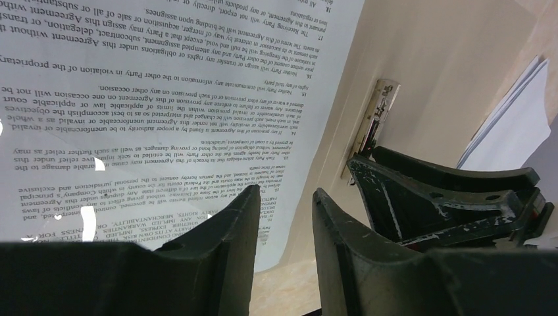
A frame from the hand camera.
The actual distance between the sheet at (164, 99) and point (520, 121) is close to 54 cm.
Between the sheet at (164, 99) and point (455, 209), the more distant from the lens is point (455, 209).
Point (438, 28) lies at a distance from point (41, 282) of about 30 cm.
The distance from the camera to point (520, 121) is 46 cm.
